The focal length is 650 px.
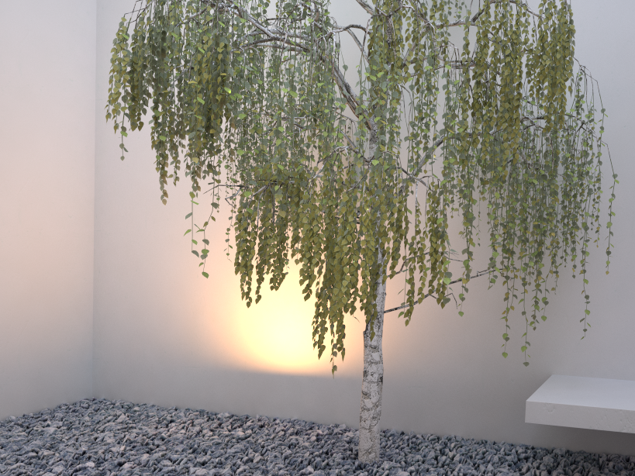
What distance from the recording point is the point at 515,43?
7.75 ft

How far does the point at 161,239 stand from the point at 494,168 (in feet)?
8.93

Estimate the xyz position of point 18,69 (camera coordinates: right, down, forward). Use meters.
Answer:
(-1.72, -0.98, 4.56)

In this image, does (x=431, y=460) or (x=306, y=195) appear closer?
(x=306, y=195)

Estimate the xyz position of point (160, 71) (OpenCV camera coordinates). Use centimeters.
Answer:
(-56, -59, 265)

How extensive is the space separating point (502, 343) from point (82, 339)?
2913 millimetres

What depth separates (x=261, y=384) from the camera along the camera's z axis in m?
4.32

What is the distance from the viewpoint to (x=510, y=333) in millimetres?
3510

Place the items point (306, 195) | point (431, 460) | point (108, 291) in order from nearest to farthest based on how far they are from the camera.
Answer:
point (306, 195) < point (431, 460) < point (108, 291)

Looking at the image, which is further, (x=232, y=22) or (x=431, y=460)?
(x=431, y=460)

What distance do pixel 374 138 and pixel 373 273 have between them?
3.42 feet

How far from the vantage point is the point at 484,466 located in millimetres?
3124

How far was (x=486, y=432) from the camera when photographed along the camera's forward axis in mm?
3560

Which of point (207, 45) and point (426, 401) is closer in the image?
point (207, 45)

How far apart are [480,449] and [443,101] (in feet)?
6.49

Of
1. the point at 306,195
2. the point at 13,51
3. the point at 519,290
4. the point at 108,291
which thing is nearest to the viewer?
the point at 306,195

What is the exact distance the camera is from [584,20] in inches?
132

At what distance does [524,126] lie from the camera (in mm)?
2893

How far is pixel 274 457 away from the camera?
3482 millimetres

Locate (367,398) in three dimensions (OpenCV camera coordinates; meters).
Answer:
(0.25, 0.81, 3.29)

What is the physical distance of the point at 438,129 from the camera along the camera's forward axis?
12.4 ft

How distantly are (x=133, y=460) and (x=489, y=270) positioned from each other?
206 centimetres

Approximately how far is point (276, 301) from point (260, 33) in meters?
1.78
